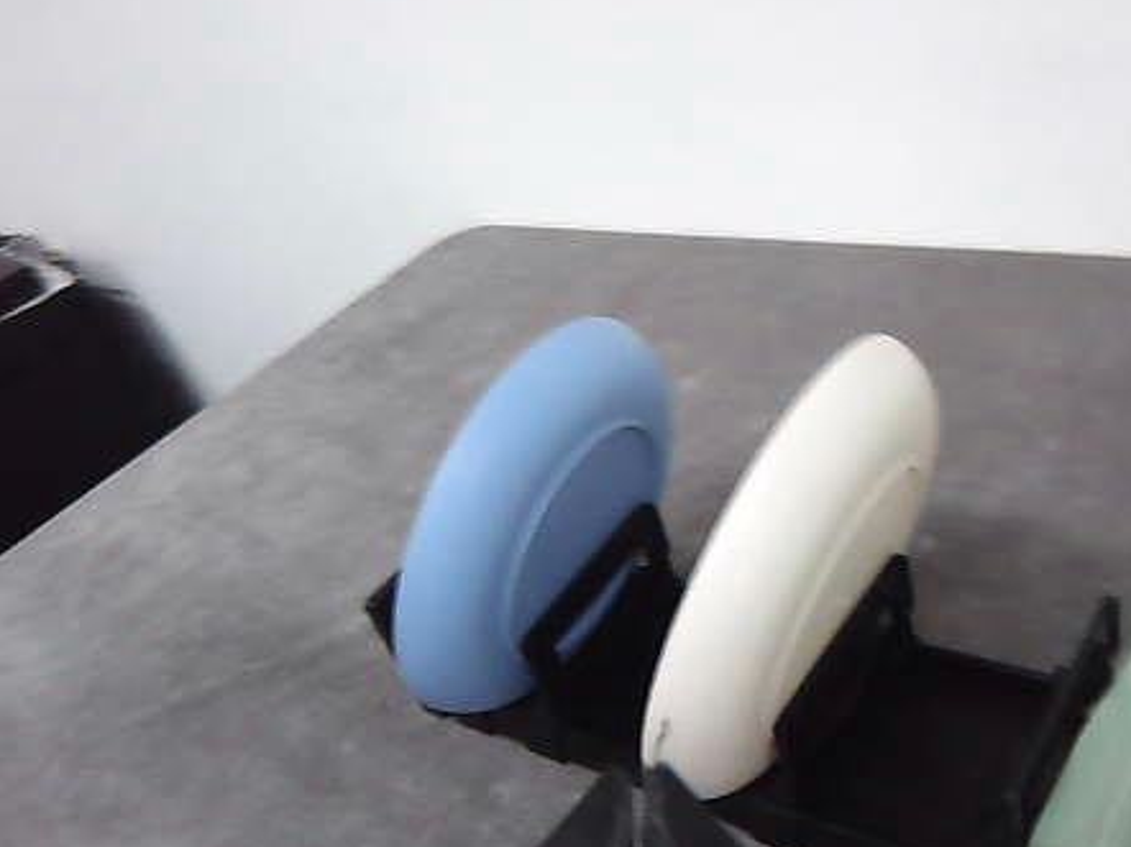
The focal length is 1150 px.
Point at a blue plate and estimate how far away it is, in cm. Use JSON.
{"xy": [556, 454], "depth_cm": 47.6}
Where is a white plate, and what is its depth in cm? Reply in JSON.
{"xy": [825, 505], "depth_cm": 37.0}
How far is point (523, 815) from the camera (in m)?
0.54
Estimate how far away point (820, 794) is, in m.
0.49
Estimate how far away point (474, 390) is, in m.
0.88
